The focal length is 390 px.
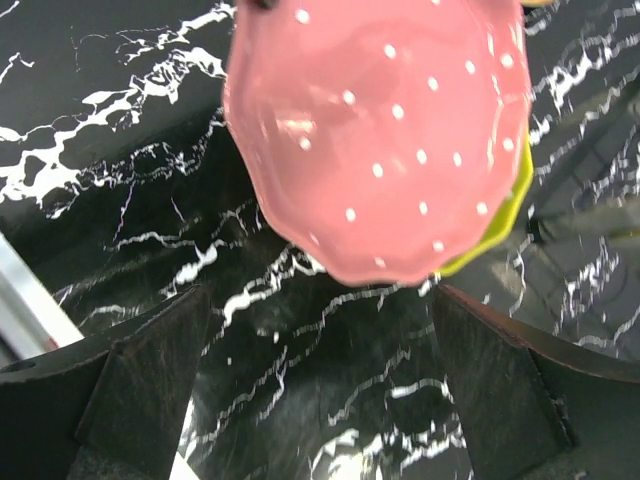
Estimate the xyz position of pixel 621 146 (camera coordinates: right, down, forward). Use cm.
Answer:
(25.7, -8.5, 33.5)

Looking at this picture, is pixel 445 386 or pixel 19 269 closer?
pixel 19 269

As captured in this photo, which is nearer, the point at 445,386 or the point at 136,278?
the point at 136,278

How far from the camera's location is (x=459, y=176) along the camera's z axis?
220 millimetres

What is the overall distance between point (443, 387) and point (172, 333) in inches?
8.14

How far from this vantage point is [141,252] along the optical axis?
22.5cm

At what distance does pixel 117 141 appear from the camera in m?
0.229

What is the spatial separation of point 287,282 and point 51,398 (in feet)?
0.599

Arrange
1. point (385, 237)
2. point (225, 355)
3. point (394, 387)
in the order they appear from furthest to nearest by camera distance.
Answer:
point (394, 387), point (225, 355), point (385, 237)

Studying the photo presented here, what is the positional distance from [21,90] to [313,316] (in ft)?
0.698

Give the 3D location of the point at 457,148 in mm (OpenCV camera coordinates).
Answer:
(75, -54, 219)

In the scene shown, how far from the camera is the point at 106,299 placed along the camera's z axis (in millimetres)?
217

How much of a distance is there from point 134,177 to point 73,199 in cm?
3.5

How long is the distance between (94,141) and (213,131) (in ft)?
0.222

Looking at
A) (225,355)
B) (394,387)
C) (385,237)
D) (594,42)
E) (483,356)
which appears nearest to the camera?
(483,356)

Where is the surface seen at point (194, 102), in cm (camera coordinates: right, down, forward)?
(-8.1, -8.9, 24.3)

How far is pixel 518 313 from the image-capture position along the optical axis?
0.286 m

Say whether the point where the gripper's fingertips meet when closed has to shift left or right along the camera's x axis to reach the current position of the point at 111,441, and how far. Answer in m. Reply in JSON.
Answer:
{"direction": "left", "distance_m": 0.043}

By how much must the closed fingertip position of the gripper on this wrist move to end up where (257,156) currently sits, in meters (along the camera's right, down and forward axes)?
(-0.027, -0.058, 0.021)

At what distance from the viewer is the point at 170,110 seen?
239 millimetres

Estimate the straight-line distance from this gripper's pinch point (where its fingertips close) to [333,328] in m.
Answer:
0.105

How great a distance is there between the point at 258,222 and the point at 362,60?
11.1cm

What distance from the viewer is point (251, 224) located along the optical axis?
0.243m

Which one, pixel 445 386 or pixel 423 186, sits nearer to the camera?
pixel 423 186

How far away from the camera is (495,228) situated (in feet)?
0.865

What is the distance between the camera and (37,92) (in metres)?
0.221

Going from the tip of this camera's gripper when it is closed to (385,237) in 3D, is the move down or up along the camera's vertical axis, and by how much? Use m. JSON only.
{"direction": "up", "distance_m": 0.023}
